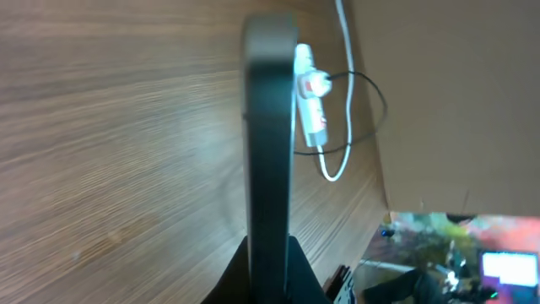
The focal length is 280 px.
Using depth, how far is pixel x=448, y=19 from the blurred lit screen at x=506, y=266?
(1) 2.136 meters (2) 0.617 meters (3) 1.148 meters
1
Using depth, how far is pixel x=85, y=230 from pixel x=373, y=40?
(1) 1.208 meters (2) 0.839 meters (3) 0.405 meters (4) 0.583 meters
2
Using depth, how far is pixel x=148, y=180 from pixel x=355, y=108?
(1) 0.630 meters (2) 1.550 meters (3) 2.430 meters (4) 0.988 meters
1
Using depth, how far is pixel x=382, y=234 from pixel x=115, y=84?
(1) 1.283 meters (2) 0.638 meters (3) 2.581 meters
3
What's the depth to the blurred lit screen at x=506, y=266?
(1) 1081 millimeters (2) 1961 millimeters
2
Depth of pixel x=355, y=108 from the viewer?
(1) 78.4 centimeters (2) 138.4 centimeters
1
